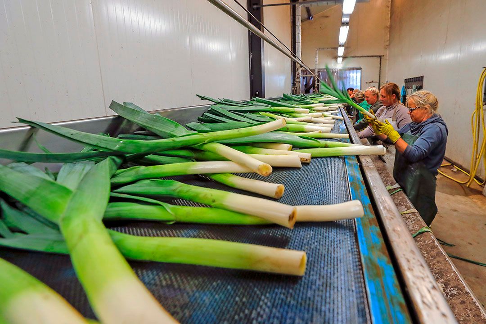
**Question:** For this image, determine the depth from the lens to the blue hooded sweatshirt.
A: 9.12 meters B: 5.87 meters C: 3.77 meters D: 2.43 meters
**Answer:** D: 2.43 meters

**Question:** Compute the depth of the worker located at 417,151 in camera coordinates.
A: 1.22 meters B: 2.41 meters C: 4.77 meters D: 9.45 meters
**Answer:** B: 2.41 meters

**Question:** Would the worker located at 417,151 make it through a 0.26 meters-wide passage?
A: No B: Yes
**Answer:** A: No

